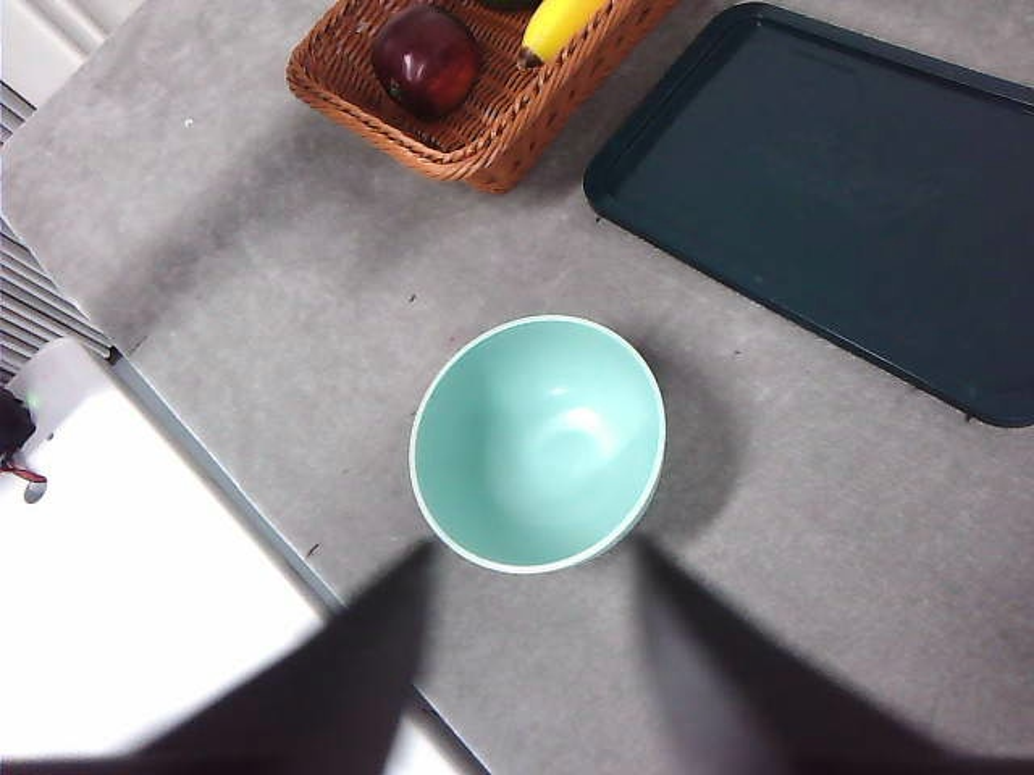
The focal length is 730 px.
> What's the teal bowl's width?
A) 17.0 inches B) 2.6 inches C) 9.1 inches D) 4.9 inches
D
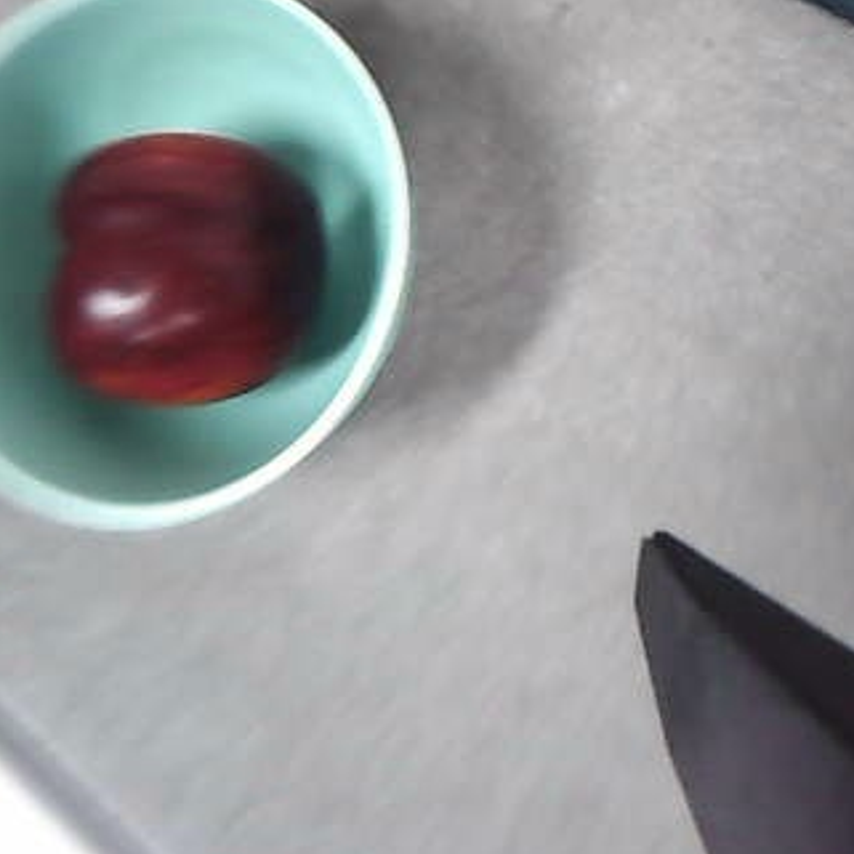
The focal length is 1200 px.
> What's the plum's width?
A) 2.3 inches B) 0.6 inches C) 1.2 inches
A
